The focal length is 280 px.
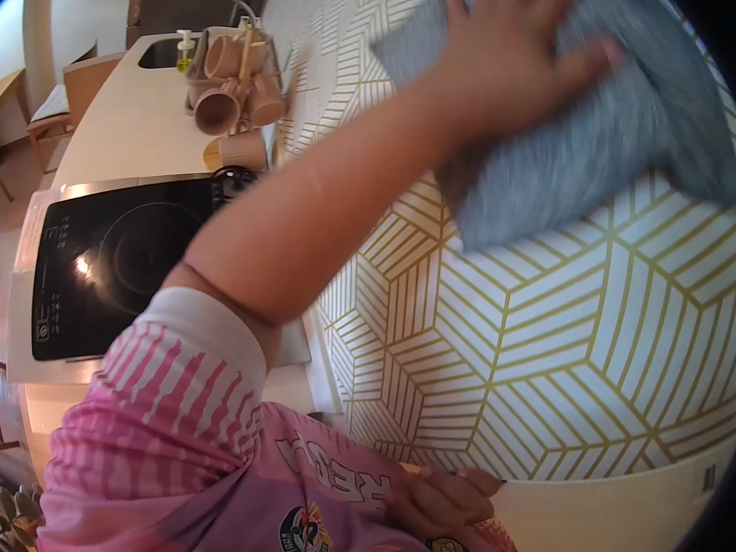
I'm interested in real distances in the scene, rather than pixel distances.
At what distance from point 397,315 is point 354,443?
157mm

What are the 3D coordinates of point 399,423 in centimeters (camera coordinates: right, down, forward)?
(3.7, 15.7, 27.4)

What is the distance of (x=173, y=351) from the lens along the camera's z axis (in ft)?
0.39

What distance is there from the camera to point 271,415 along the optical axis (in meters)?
0.24

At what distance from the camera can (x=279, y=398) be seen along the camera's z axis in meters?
0.44

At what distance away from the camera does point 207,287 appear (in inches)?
6.63

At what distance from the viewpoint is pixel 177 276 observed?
0.557 feet

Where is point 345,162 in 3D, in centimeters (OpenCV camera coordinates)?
(-1.1, -6.0, 14.3)

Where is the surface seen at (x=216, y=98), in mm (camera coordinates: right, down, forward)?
(-265, -327, 385)

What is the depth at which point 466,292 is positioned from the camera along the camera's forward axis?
0.20 m

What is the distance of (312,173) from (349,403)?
0.33 m

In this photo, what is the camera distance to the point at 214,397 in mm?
120

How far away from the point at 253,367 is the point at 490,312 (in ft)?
0.52

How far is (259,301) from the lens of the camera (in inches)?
6.40

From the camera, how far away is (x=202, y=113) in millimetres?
391
